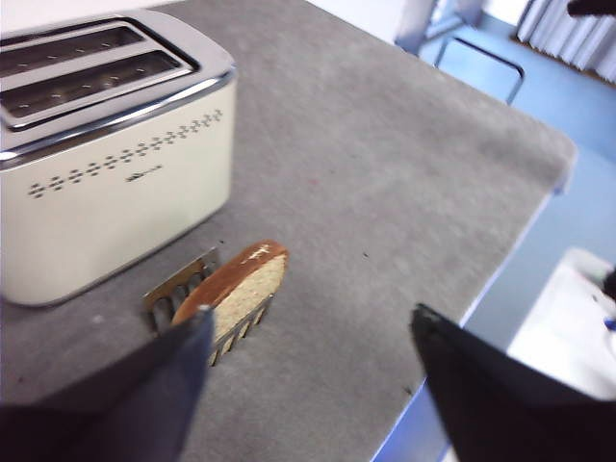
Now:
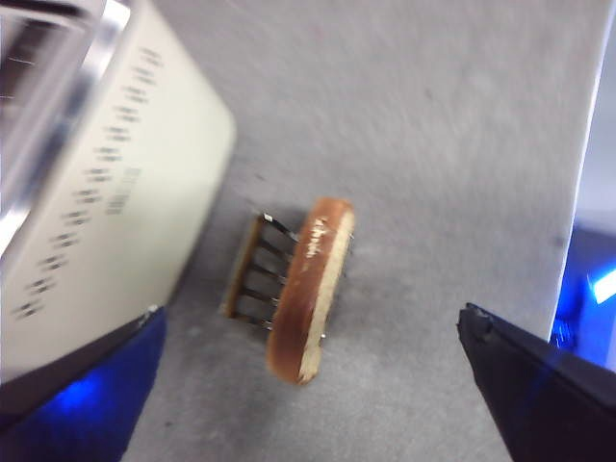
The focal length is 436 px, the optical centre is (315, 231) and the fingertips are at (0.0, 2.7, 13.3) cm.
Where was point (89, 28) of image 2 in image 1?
[193, 77]
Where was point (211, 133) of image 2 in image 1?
[212, 189]
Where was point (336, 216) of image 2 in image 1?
[278, 254]
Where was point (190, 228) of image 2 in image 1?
[151, 241]
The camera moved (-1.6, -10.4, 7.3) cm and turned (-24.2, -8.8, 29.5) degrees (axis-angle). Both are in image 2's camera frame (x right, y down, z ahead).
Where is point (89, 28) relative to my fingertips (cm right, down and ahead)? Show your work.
In image 1: (193, 77)
Lens distortion: small
With the camera's turn undone = (193, 77) rotated by (24.2, 8.8, -29.5) degrees = (118, -68)
Shift in y = -68 − 28 = -96 px
Pixels from centre = -68 − 231 = -299 px
Depth = (focal length × move down − pixels from centre × move ahead) / shift = (436 × (-10.4) − (-299) × 7.3) / (-96) = (-4534.4 − (-2182.7)) / (-96) = -2351.7 / (-96) = 24.5 cm
Right of the camera = (x − centre x) × depth / focal length = (89 − 315) × 24.5 / 436 = -12.7 cm
Down from the camera = (y − centre y) × depth / focal length = (28 − 231) × 24.5 / 436 = -11.4 cm
From the fingertips = (right, down, depth) − fingertips = (-12.7, -11.4, 24.5) − (0.0, 2.7, 13.3) = (-12.7, -14.1, 11.2) cm
Would the fingertips close on that exact spot? no
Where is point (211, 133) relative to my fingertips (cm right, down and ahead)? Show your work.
In image 1: (212, 189)
Lens distortion: small
With the camera's turn undone = (212, 189) rotated by (24.2, 8.8, -29.5) degrees = (214, 43)
Shift in y = 43 − 133 = -90 px
Pixels from centre = 43 − 231 = -188 px
Depth = (focal length × move down − pixels from centre × move ahead) / shift = (436 × (-10.4) − (-188) × 7.3) / (-90) = (-4534.4 − (-1372.4)) / (-90) = -3162 / (-90) = 35.1 cm
Right of the camera = (x − centre x) × depth / focal length = (211 − 315) × 35.1 / 436 = -8.4 cm
Down from the camera = (y − centre y) × depth / focal length = (133 − 231) × 35.1 / 436 = -7.9 cm
From the fingertips = (right, down, depth) − fingertips = (-8.4, -7.9, 35.1) − (0.0, 2.7, 13.3) = (-8.4, -10.6, 21.8) cm
Would the fingertips close on that exact spot? no
